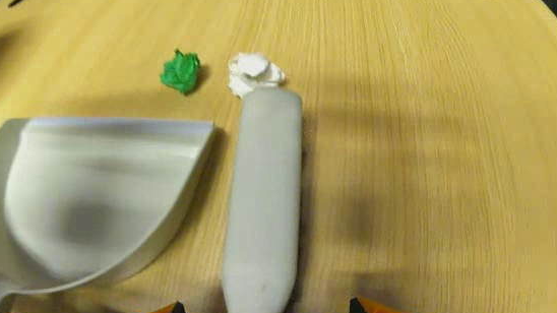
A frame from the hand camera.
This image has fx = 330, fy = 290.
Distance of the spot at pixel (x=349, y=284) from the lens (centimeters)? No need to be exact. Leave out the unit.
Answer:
17
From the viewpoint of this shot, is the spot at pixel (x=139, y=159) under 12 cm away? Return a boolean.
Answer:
false
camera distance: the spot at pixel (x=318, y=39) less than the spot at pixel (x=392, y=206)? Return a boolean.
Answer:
false
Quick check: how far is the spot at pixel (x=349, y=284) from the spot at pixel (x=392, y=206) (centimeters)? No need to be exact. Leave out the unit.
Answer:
6
